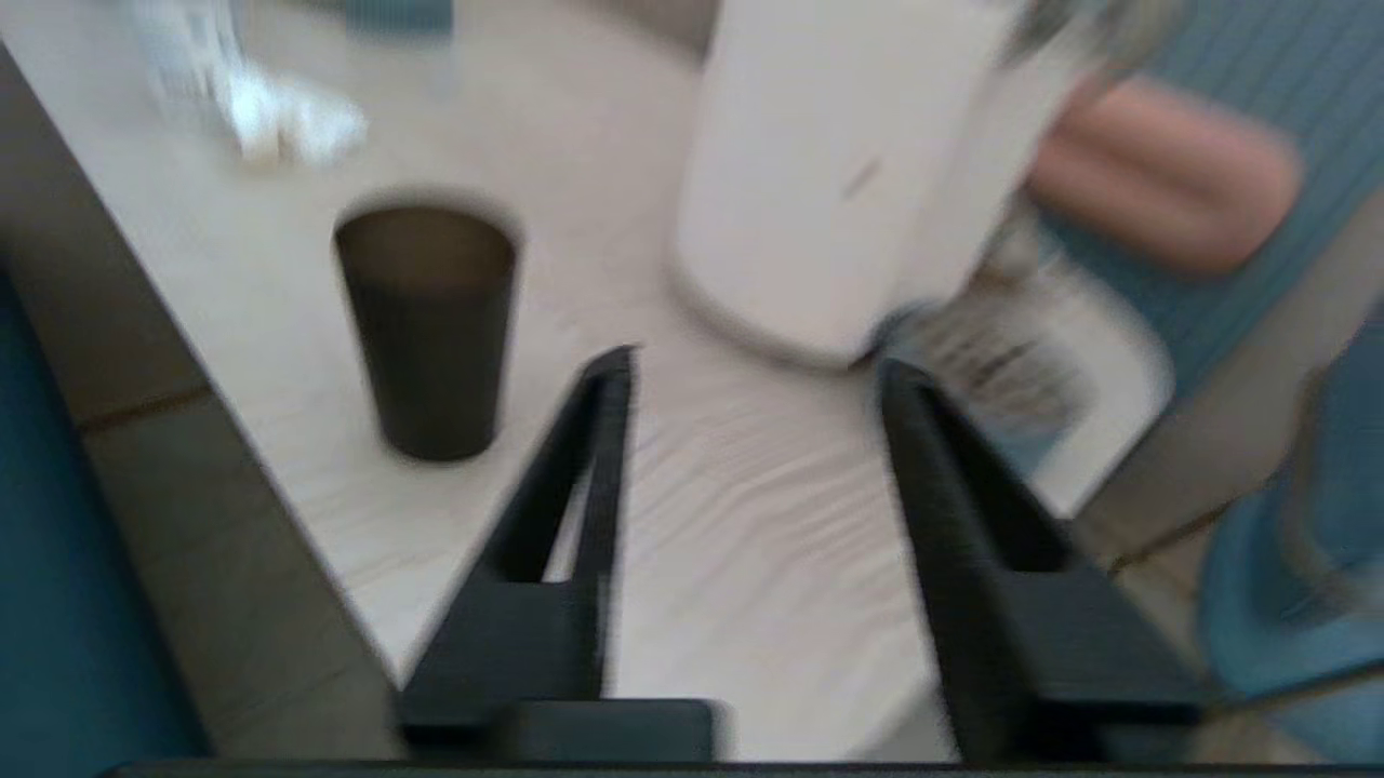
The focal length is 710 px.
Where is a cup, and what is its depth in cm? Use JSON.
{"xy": [428, 329], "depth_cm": 30.9}
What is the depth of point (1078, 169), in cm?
116.6
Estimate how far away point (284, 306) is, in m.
0.447
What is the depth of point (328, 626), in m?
0.944
